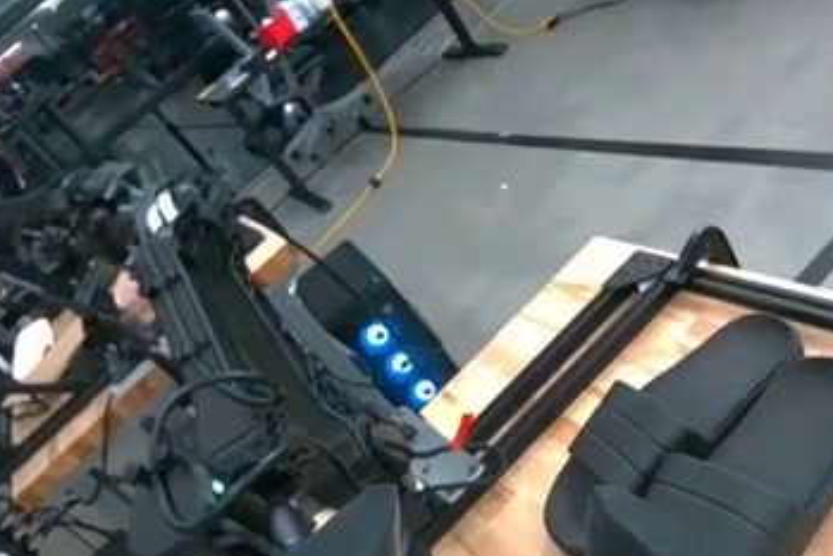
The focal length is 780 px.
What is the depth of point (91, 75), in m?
4.443
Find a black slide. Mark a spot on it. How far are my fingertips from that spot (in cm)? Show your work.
Where the fingertips would meet: pixel (510, 516), depth ≈ 10.9 cm
Black slide: pixel (657, 421), depth ≈ 62.6 cm
Ahead = object depth - fingertip depth = 62.6 - 10.9 = 51.7 cm
Right of the fingertips ≈ 16.9 cm
Down from the fingertips ≈ 1.2 cm
Total distance = √(ahead² + right² + down²) = √(51.7² + 16.9² + 1.2²) = 54.4 cm
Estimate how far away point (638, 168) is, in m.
2.909
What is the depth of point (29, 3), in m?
4.285
